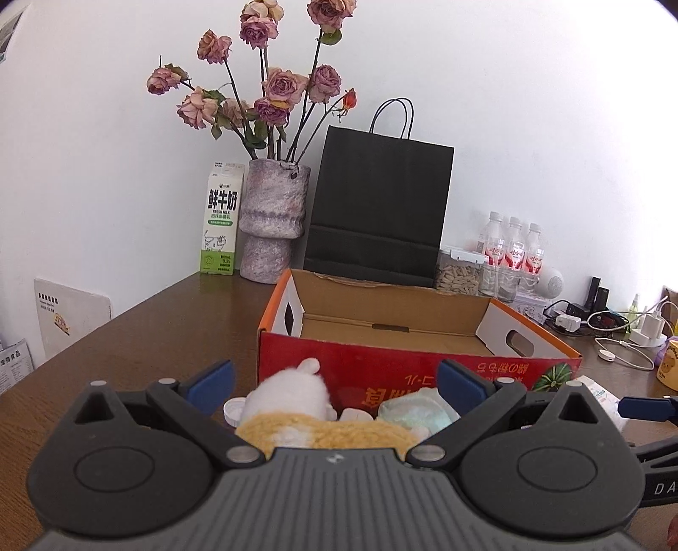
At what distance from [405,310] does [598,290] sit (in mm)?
688

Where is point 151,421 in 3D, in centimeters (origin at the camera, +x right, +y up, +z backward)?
(-5.8, -4.4, -8.1)

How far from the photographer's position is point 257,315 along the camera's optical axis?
17.66 inches

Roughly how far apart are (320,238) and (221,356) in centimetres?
33.2

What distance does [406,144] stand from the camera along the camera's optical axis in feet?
1.829

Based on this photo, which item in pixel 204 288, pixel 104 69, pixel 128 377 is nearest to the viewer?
pixel 128 377

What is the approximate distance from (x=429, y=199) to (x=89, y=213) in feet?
2.922

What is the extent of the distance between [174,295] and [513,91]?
34.93 inches

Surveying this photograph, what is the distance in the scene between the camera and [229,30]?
0.576m

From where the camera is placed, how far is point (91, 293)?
74.1cm

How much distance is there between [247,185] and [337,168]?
17.8 cm

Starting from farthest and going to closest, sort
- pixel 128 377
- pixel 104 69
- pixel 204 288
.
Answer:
pixel 104 69 → pixel 204 288 → pixel 128 377

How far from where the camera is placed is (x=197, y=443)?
6.3 cm

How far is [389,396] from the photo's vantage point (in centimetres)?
24.6

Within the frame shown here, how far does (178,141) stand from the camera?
649mm

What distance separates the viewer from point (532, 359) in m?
0.248

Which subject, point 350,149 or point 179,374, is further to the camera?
point 350,149

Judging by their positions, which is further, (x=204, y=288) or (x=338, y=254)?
(x=338, y=254)

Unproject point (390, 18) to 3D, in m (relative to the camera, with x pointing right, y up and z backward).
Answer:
(0.132, 0.651, -0.567)

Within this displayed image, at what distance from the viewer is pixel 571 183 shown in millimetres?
651

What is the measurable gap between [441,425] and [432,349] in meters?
0.257

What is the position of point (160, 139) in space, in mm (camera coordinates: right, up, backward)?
(-442, 362, -647)

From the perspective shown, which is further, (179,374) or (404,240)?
(404,240)
